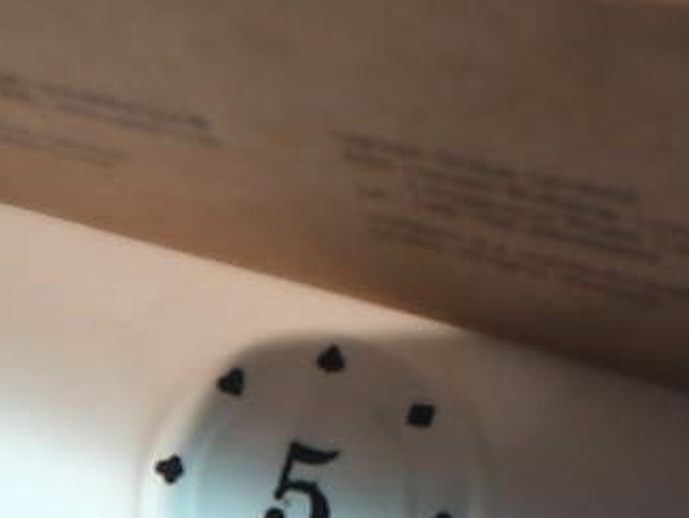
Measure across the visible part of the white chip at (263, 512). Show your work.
Actual span ~ 3.6 cm
Edge pixels: (142, 512), (468, 512)
Span in the image = 468 - 142 = 326 px
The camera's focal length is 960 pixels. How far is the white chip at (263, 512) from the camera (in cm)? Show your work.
Depth = focal length * actual span / span in the image = 960 * 3.6 / 326 = 10.6 cm
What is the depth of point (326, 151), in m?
0.072
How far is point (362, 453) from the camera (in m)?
0.104
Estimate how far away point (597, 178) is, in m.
0.061
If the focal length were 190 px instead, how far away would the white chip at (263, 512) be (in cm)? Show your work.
Depth = focal length * actual span / span in the image = 190 * 3.6 / 326 = 2.1 cm
